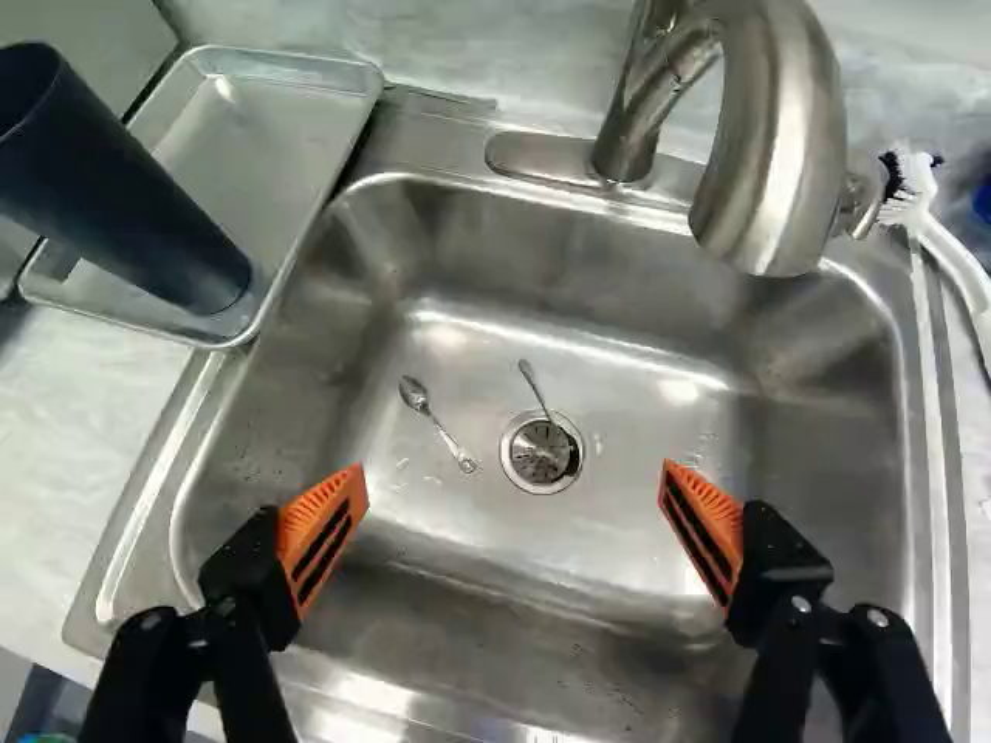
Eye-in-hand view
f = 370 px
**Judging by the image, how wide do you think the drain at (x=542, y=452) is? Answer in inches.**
roughly 4.3 in

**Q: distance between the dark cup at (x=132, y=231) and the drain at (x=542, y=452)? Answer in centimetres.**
roughly 43.2 cm

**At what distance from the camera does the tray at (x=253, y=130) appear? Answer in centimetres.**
roughly 38.3 cm

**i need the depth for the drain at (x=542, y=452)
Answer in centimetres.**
roughly 49.7 cm

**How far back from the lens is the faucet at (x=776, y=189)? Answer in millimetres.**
roughly 129 mm

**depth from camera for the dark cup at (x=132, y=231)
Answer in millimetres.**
roughly 226 mm

